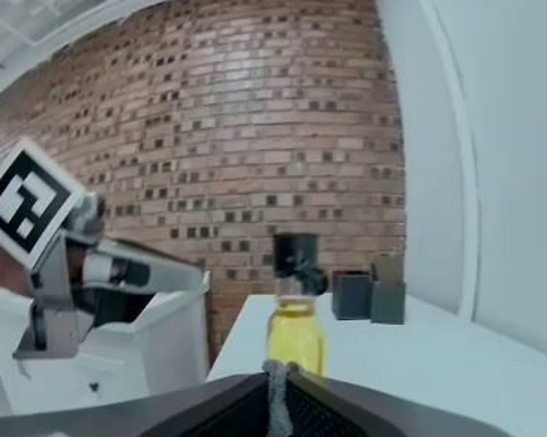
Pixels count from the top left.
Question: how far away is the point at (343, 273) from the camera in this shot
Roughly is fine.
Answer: 0.54 meters

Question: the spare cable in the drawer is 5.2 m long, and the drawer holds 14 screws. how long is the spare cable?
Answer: 5.2 m

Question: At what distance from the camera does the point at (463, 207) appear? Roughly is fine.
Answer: 0.50 meters

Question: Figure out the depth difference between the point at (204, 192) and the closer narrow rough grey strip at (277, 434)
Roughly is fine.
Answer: 0.84 meters

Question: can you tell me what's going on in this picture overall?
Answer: it's an indoor view across a white surface, with a brick wall behind and a pale wall on the right. a clear container of yellow liquid and some dark boxy objects are on the surface. a grey mechanical device with a black and white square marker reaches in from the left.

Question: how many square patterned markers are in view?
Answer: there's one square patterned marker.

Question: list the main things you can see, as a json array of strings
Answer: ["brick wall", "white surface", "clear container with yellow liquid", "dark boxy objects", "grey mechanical device", "black and white square marker", "white cabinet", "pale wall"]

